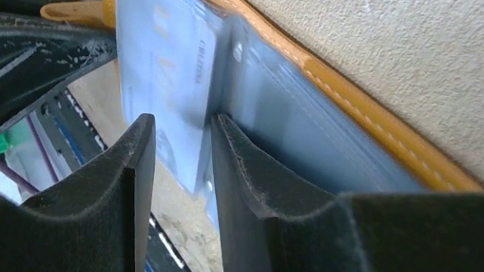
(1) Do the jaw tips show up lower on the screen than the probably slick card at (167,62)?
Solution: yes
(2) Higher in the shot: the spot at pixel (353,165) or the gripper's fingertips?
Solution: the gripper's fingertips
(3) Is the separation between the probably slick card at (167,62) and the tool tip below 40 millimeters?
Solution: yes
